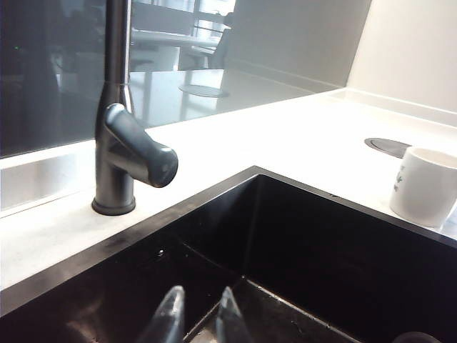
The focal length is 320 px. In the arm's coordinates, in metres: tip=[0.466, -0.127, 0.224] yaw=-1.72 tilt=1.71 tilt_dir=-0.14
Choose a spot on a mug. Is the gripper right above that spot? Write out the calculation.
Mug: pixel (424, 194)
Where the gripper would land: below the picture
Error right in the picture ≈ 0.275 m
Error up in the picture ≈ 0.333 m
Picture right, in the arm's axes = (cos(yaw), sin(yaw)) = (cos(-1.72), sin(-1.72)) = (-0.149, -0.989)
Picture up, in the arm's axes = (-sin(yaw), cos(yaw)) = (0.989, -0.149)
Move = error right × picture right + error up × picture up = 0.275 × (-0.149, -0.989) + 0.333 × (0.989, -0.149) = (0.288, -0.322) m
Target = tip + move = (0.466, -0.127) + (0.288, -0.322) = (0.754, -0.449) m
Distance to move = √(0.288² + (-0.322)²) = 0.432 m
Lined up (within 0.02 m)? 0.432 ≥ 0.02, so no
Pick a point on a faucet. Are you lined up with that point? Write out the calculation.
Faucet: pixel (116, 164)
Where the gripper would land: below the picture
Error right in the picture ≈ -0.111 m
Error up in the picture ≈ 0.241 m
Picture right, in the arm's axes = (cos(yaw), sin(yaw)) = (cos(-1.72), sin(-1.72)) = (-0.149, -0.989)
Picture up, in the arm's axes = (-sin(yaw), cos(yaw)) = (0.989, -0.149)
Move = error right × picture right + error up × picture up = -0.111 × (-0.149, -0.989) + 0.241 × (0.989, -0.149) = (0.255, 0.074) m
Target = tip + move = (0.466, -0.127) + (0.255, 0.074) = (0.721, -0.053) m
Distance to move = √(0.255² + 0.074²) = 0.266 m
Lined up (within 0.02 m)? 0.266 ≥ 0.02, so no
